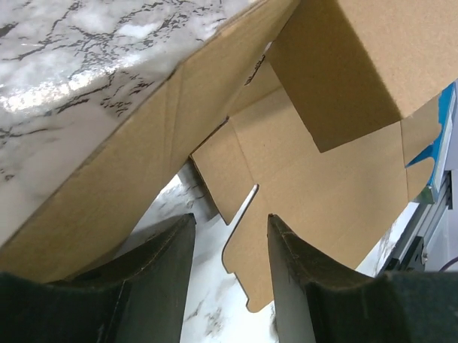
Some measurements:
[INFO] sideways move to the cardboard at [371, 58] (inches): right: 1.7
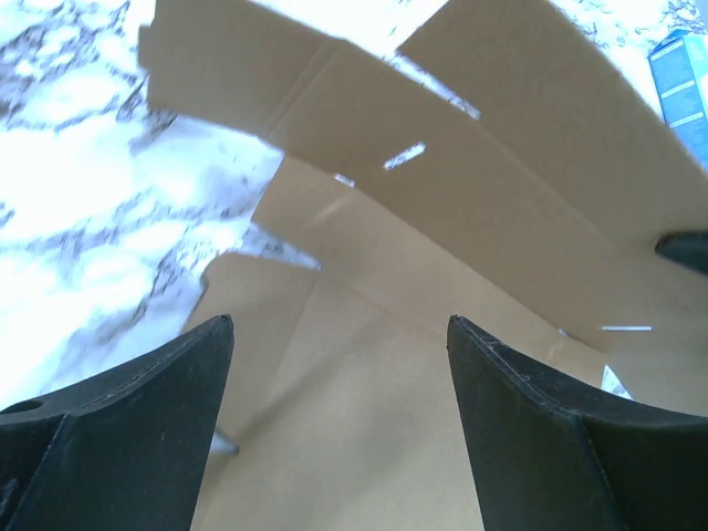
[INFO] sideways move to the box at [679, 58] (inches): right: 11.9
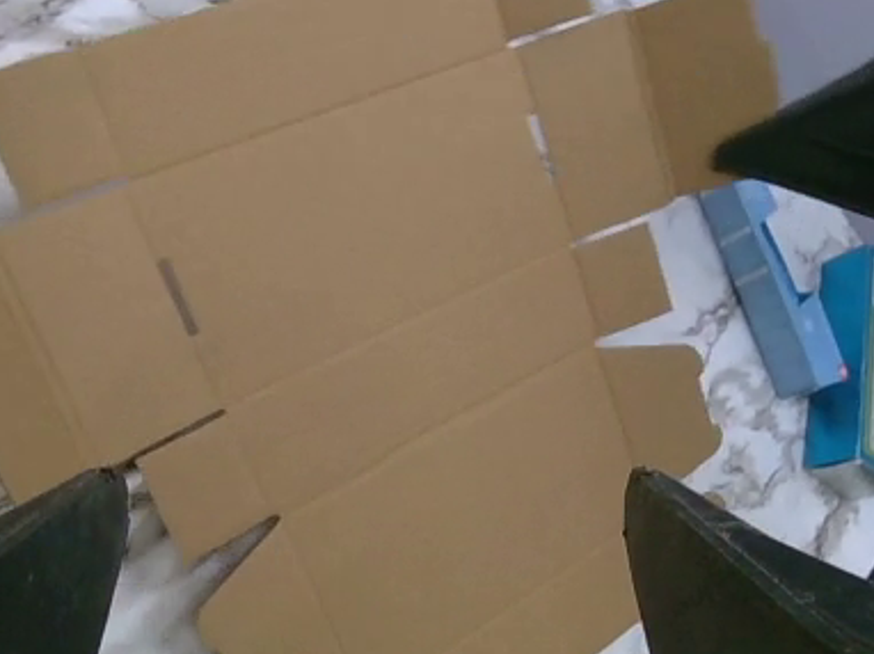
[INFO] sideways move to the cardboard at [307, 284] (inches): left: 1.3
